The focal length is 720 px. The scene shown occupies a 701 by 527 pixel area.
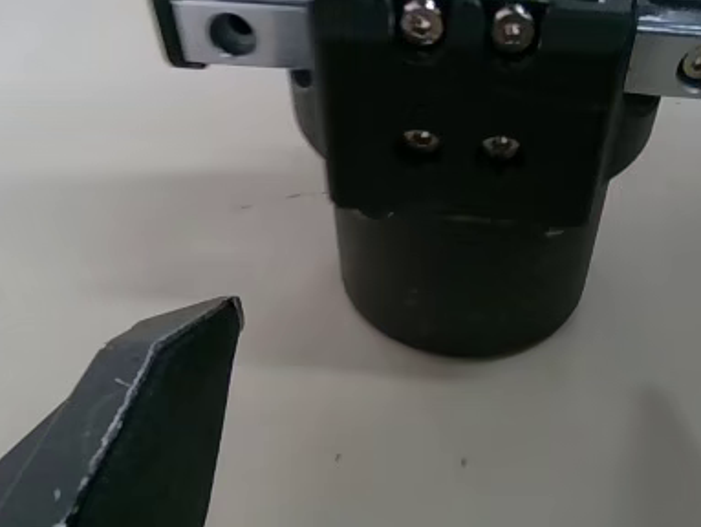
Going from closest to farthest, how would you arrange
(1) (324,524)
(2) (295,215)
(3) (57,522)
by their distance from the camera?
1. (3) (57,522)
2. (1) (324,524)
3. (2) (295,215)

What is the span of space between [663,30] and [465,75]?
2.4 centimetres

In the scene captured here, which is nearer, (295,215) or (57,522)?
(57,522)

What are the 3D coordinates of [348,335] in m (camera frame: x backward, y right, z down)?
(-0.129, 0.000, 0.013)

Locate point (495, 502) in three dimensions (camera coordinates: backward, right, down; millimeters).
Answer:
(-104, 21, 35)

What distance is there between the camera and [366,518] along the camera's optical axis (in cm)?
10.3

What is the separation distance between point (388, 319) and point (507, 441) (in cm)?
2.9

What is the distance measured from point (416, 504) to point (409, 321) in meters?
0.031

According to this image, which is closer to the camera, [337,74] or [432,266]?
[337,74]

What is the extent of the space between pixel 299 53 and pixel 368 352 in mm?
53

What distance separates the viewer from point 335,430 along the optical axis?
11.5cm

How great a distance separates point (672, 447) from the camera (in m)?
0.107

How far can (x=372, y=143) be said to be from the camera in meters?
0.089

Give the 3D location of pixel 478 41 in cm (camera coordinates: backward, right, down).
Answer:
(-7.9, 1.4, -2.4)

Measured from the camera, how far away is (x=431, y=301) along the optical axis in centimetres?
11.8

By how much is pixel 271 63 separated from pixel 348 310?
0.051 metres

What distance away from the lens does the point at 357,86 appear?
0.084 metres

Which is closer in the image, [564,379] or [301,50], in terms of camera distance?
[301,50]

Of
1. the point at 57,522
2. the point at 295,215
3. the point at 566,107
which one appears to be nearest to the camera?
the point at 57,522

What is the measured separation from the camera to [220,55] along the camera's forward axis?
10.0cm

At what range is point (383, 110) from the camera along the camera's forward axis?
0.086 m

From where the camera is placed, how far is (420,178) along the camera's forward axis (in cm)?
9.3
